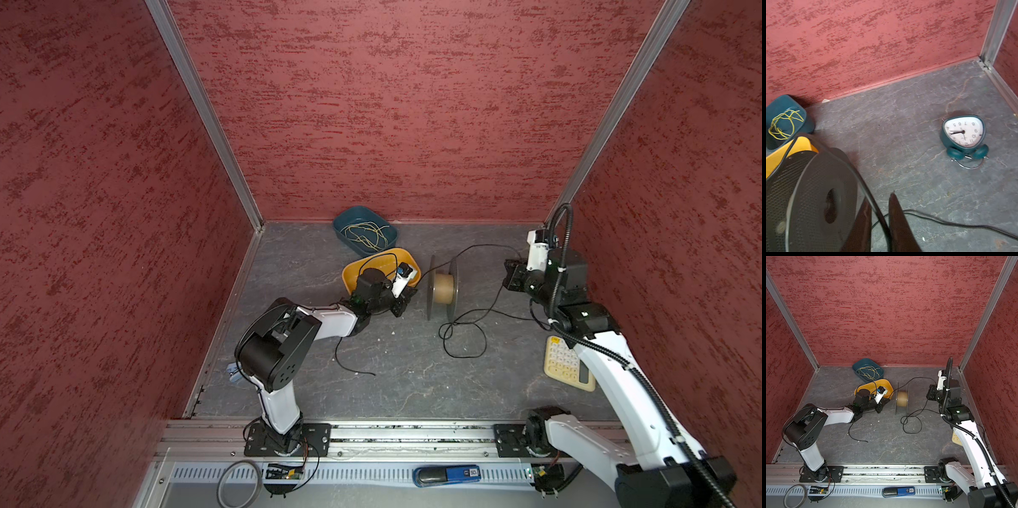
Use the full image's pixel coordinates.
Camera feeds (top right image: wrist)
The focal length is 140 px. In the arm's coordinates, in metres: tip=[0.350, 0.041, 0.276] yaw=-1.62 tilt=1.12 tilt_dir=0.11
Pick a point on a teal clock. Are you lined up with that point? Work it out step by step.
Teal clock: pixel (963, 132)
Where the gripper would land if it went straight down: (914, 223)
Error right in the image ≈ 0.135 m
Error up in the image ≈ 0.153 m
Image right, in the arm's axes = (cos(yaw), sin(yaw)) = (cos(-1.62), sin(-1.62)) = (-0.049, -0.999)
Image up, in the arm's axes = (-sin(yaw), cos(yaw)) = (0.999, -0.049)
Move = error right * image right + error up * image up = 0.135 * (-0.049, -0.999) + 0.153 * (0.999, -0.049) = (0.146, -0.142) m
New position = tip + move = (0.350, 0.041) + (0.146, -0.142) = (0.496, -0.101) m
Length of the move = sqrt(0.146^2 + (-0.142)^2) = 0.204 m
Lined up (within 0.02 m)? 0.204 >= 0.02, so no
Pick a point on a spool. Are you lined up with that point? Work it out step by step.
Spool: pixel (809, 203)
Where the gripper would land if it went straight down: (914, 223)
Error right in the image ≈ -0.134 m
Error up in the image ≈ 0.019 m
Image right, in the arm's axes = (cos(yaw), sin(yaw)) = (cos(-1.62), sin(-1.62)) = (-0.049, -0.999)
Image up, in the arm's axes = (-sin(yaw), cos(yaw)) = (0.999, -0.049)
Move = error right * image right + error up * image up = -0.134 * (-0.049, -0.999) + 0.019 * (0.999, -0.049) = (0.026, 0.133) m
New position = tip + move = (0.350, 0.041) + (0.026, 0.133) = (0.376, 0.174) m
Length of the move = sqrt(0.026^2 + 0.133^2) = 0.136 m
Lined up (within 0.02 m)? 0.136 >= 0.02, so no
